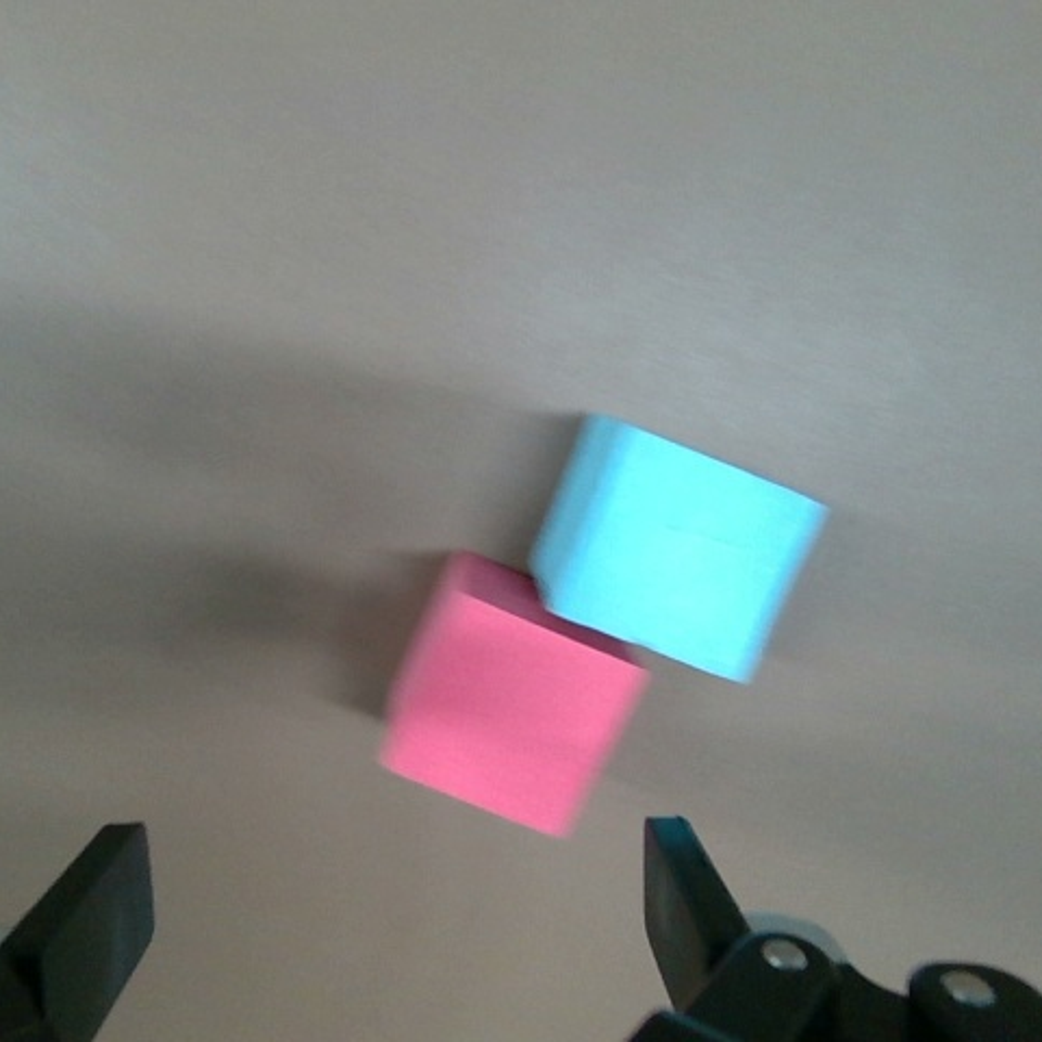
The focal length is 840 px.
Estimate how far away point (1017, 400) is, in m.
0.285
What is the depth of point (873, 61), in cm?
26.6
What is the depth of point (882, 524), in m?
0.294
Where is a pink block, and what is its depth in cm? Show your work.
Location: (515, 700)
Endpoints: (466, 799), (549, 615)
Span in pixels = √((549 - 466)² + (799 - 615)²) = 202 px
Physical span ≈ 6.1 cm
Depth = focal length · physical span / span in pixels = 840 · 6.1 / 202 = 25.4 cm
